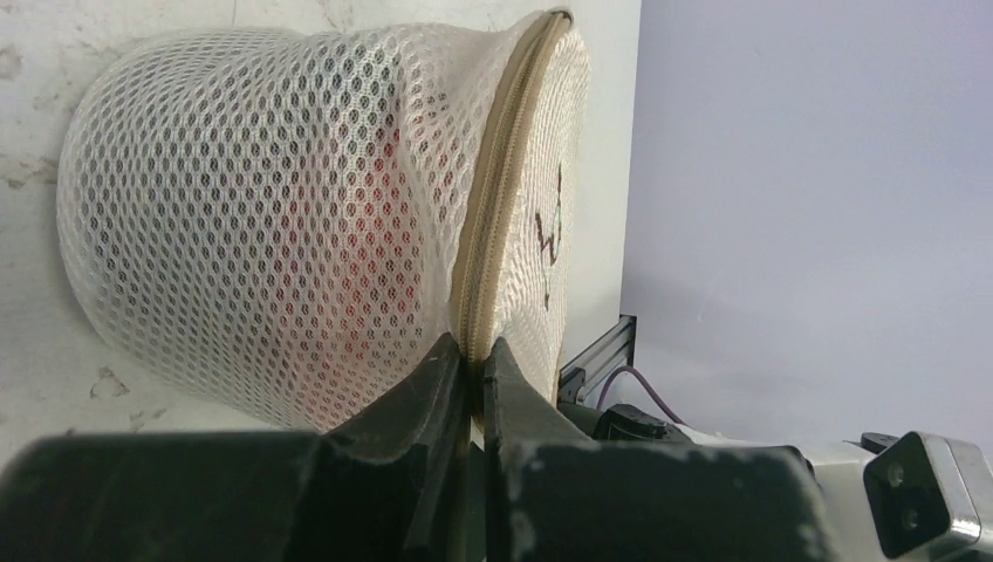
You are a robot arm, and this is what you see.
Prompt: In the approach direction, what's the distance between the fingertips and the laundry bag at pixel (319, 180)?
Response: 1.2 inches

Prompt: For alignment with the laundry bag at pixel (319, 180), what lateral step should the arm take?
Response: left 1.7 inches

